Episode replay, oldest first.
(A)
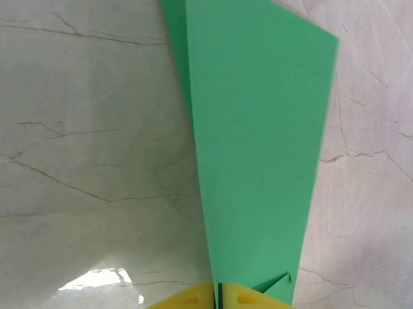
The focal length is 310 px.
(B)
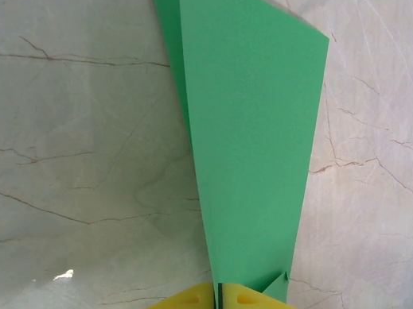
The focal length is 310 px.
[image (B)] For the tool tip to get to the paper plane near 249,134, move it 13 mm right, 34 mm up and 55 mm forward.
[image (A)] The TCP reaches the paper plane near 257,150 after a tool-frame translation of 16 mm right, 27 mm up and 57 mm forward.
